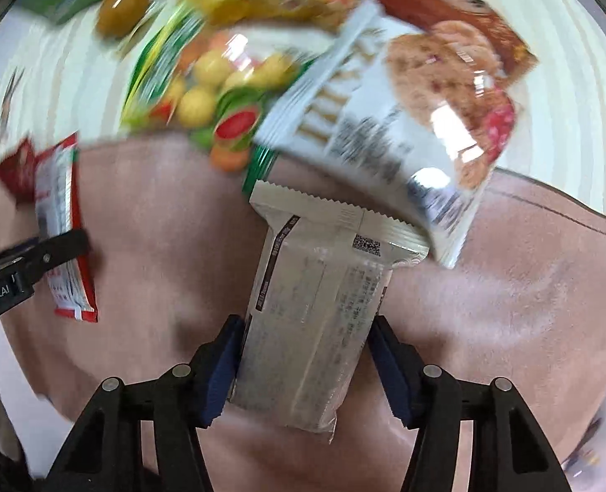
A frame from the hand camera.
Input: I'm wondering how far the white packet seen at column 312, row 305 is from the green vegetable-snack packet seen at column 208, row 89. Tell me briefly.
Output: Around 98 millimetres, point to point.
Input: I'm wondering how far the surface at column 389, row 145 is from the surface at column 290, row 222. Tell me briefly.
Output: Around 47 millimetres, point to point.
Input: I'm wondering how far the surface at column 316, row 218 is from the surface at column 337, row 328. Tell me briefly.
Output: Around 41 millimetres, point to point.
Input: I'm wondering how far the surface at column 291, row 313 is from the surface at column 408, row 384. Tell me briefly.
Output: Around 48 millimetres, point to point.
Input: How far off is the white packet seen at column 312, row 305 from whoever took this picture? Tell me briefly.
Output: 90 millimetres, roughly.
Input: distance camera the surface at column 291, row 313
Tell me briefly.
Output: Its depth is about 91 millimetres.
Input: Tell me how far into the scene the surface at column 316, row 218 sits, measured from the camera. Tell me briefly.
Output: Roughly 93 millimetres.
